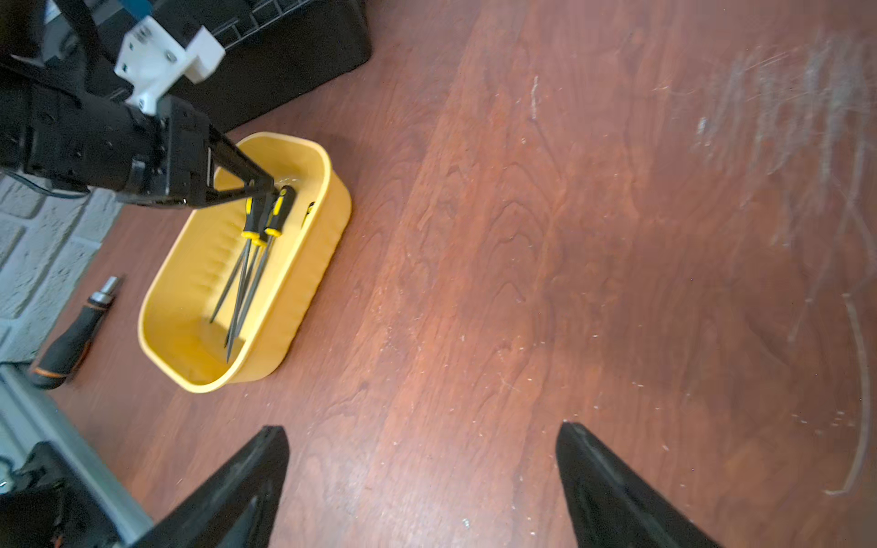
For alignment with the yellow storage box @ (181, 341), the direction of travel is left.
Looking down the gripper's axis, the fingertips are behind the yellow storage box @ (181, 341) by 21 cm.
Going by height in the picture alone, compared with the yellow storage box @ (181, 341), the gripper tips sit lower.
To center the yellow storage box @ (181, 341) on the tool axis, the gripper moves 27 cm to the left and 13 cm down.
